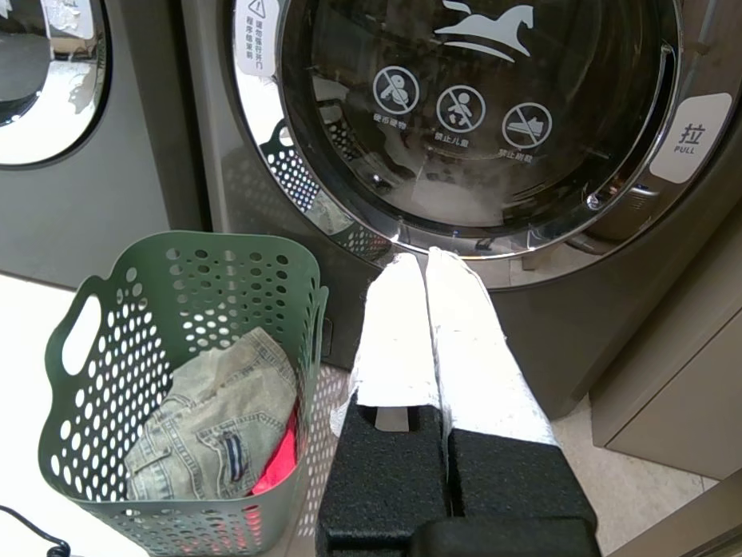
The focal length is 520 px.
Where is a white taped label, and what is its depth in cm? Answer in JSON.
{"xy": [700, 118], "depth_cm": 51.4}
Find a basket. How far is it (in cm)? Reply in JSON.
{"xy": [199, 286], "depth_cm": 79.4}
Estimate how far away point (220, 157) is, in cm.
70.9
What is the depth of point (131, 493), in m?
0.650
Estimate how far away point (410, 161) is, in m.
0.626
